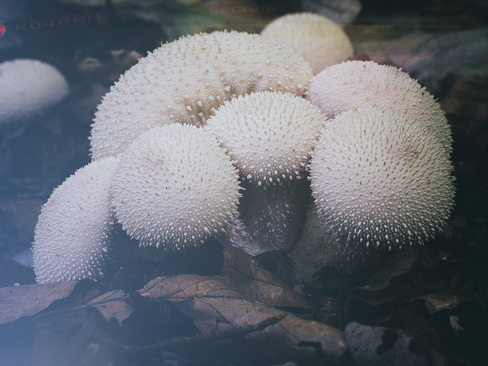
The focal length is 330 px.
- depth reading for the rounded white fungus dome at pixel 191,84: 0.078 meters.
